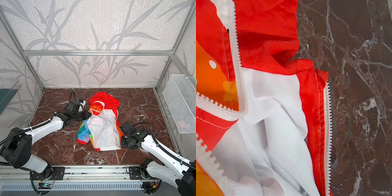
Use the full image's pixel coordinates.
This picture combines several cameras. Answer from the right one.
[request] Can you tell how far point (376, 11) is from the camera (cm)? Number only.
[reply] 59.6
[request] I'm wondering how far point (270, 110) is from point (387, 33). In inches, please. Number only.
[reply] 18.3
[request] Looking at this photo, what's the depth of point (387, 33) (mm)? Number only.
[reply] 622
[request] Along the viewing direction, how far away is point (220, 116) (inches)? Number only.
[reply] 6.5
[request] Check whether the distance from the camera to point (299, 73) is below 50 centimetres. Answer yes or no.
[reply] yes
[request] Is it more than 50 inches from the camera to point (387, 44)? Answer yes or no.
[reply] no
